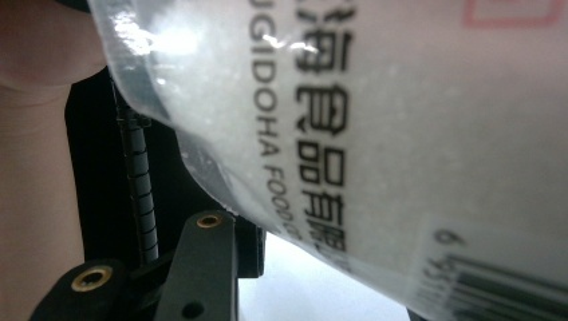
| viewer distance to the point at (307, 276) | 288 millimetres |
| real distance the point at (307, 276) to the point at (284, 284) | 27 millimetres |
| the point at (284, 284) depth (from camera) | 296 millimetres |
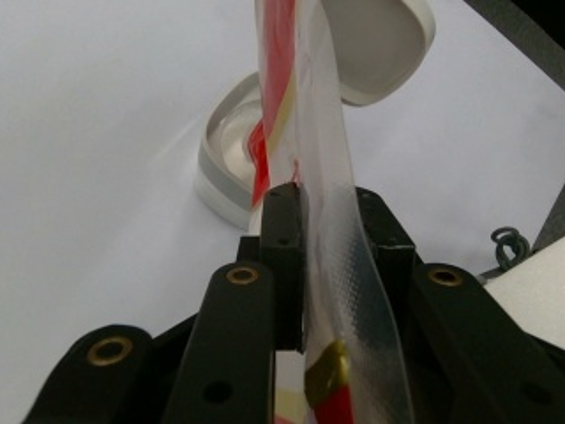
| viewer distance to the point at (502, 320) | 63 millimetres |
| real distance the point at (138, 202) to the point at (83, 112) | 83 millimetres |
| the point at (55, 218) depth (from camera) | 277 millimetres |
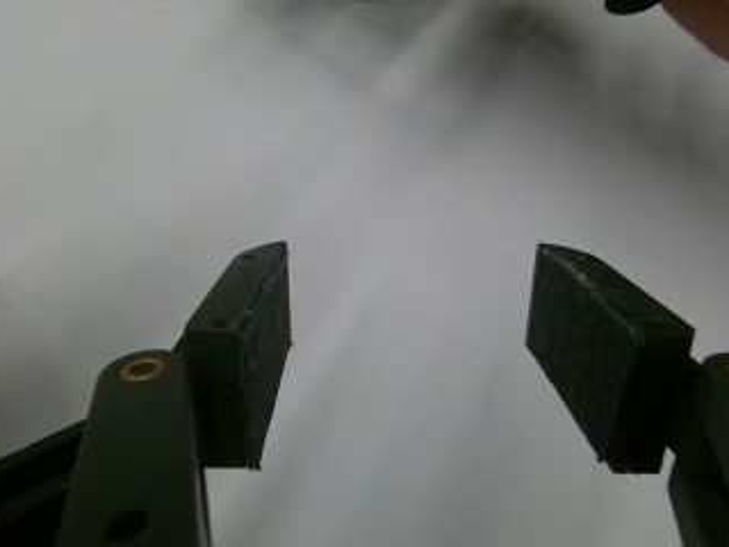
| viewer distance to the point at (716, 219) | 240 millimetres |
| real distance the point at (709, 324) to the point at (411, 507) | 156 millimetres |
| the point at (219, 370) depth (from camera) | 72 millimetres |
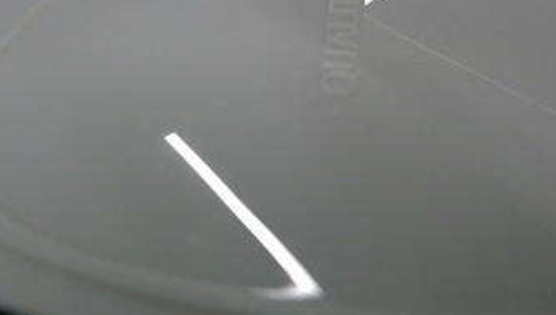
| viewer distance to the point at (327, 121) | 225 millimetres |
| real distance the point at (327, 121) to the point at (320, 84) | 32 millimetres |
| the point at (349, 136) depth (from camera) | 217 millimetres |
